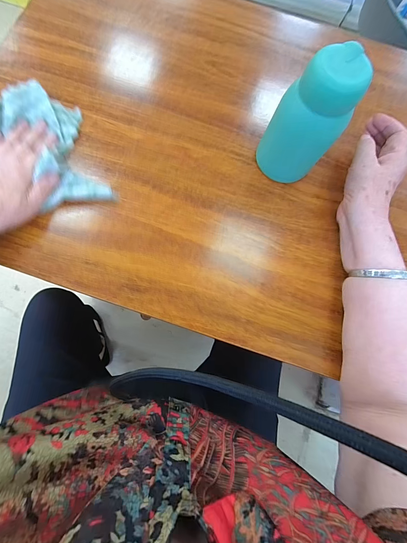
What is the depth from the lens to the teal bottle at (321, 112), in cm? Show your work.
Opposite edges: (363, 47), (263, 174)
Real size across the view: about 18.2 cm
Size in the image = sqrt((363 - 263)^2 + (174 - 47)^2) = 162 px
Focal length: about 260 px
Distance from the camera = focal length * real size / size in the image = 260 * 18.2 / 162 = 29.2 cm
